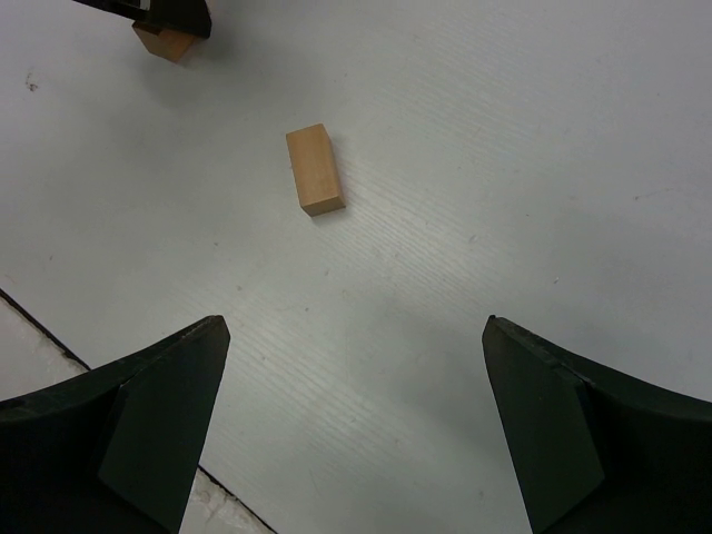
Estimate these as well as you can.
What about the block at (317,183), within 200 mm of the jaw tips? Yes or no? yes
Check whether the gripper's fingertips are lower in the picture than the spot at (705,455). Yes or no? no
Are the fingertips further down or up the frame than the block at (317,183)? down
